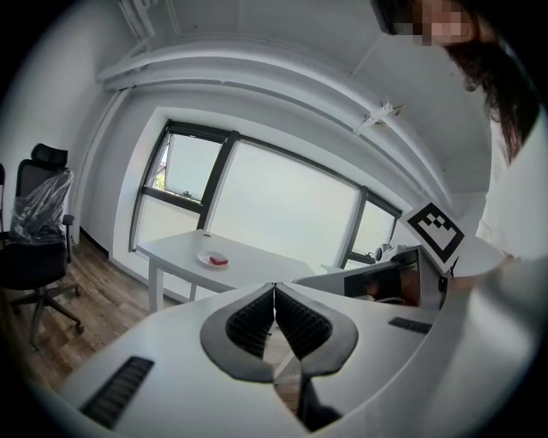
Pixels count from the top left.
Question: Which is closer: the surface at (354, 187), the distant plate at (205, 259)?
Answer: the distant plate at (205, 259)

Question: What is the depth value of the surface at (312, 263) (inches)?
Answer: ~58.5 inches

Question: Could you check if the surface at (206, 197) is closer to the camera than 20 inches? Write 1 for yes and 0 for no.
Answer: 0

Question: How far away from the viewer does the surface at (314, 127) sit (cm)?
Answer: ~104.8 centimetres

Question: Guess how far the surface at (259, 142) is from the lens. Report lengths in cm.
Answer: ~127.7 centimetres

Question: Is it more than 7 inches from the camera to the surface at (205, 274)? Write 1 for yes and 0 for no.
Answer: 1

